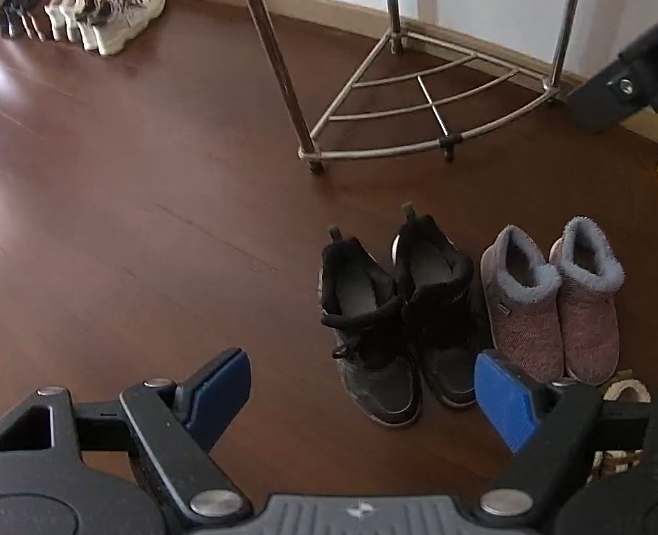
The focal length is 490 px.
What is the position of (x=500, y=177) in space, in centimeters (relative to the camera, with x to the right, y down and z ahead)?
(31.4, -16.5, 85.7)

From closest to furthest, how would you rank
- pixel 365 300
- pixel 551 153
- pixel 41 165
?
1. pixel 365 300
2. pixel 551 153
3. pixel 41 165

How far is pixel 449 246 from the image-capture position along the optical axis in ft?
2.244

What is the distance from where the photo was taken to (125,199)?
994 mm

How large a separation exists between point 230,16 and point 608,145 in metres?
0.984

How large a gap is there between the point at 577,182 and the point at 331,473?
66.8 cm

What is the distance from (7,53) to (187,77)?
0.940 m

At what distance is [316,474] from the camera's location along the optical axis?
715mm

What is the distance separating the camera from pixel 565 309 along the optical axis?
66.4cm

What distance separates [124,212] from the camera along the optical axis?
0.980 m

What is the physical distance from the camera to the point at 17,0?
1293 mm

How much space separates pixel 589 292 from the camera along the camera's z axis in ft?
2.058

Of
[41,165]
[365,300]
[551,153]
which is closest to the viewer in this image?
[365,300]

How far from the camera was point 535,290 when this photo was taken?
24.92 inches

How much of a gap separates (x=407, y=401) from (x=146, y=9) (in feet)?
4.058

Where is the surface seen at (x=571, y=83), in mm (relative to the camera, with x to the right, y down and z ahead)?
(476, -362, 842)

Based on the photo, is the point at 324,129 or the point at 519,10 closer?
the point at 519,10

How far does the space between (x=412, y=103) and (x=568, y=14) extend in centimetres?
36.9

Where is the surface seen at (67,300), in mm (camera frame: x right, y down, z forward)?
(-545, 72, 923)

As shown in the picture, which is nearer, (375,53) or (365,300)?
(365,300)

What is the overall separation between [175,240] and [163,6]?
814 mm

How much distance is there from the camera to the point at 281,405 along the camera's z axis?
76.8cm
